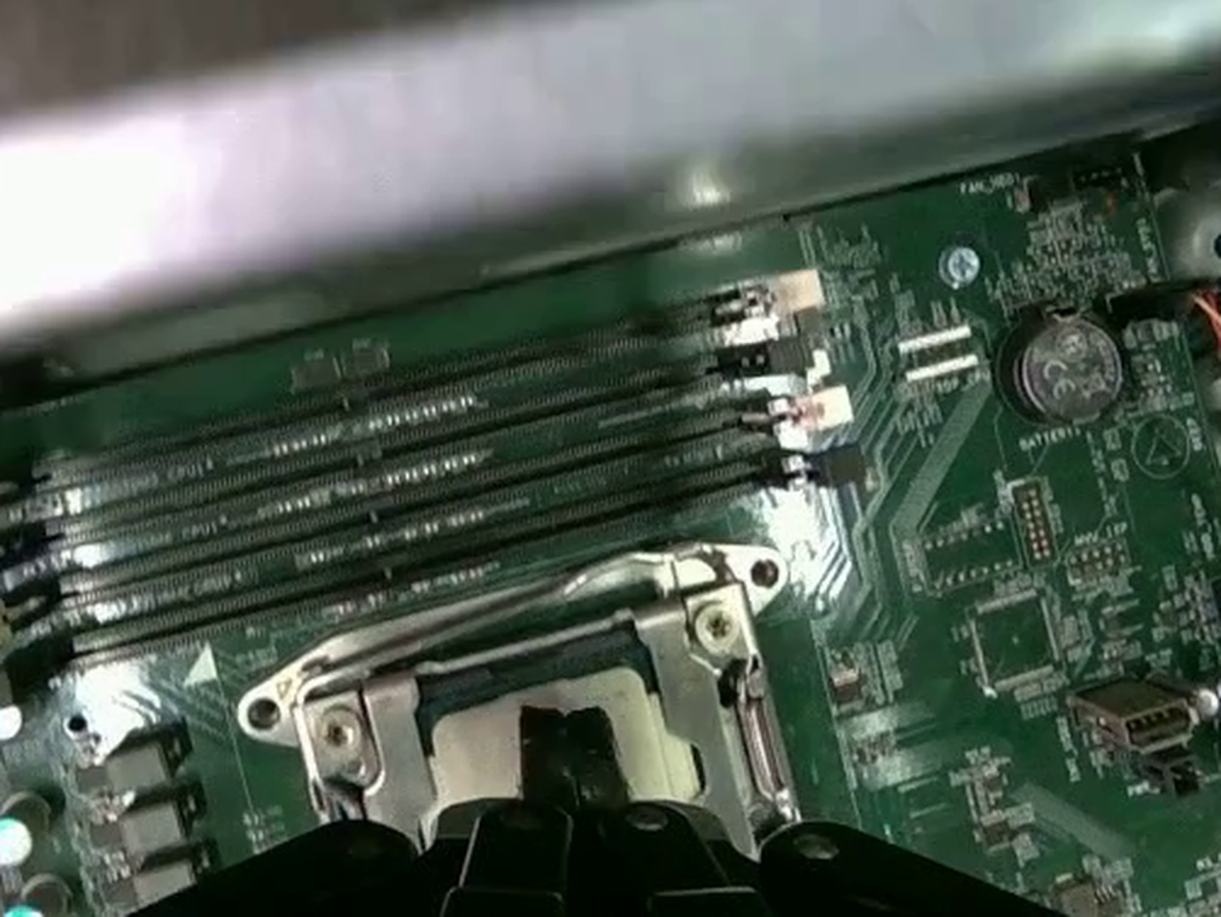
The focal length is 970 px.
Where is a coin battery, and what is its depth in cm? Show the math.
Pixel: (1066, 356)
Endpoints: (1000, 369), (1124, 369)
Apparent size = 1124 - 1000 = 124 px
Physical size ≈ 2.3 cm
Depth = focal length × physical size / apparent size = 970 × 2.3 / 124 = 18.0 cm
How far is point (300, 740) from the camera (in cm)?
16.8
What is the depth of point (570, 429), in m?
0.175
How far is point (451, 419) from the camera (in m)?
0.173
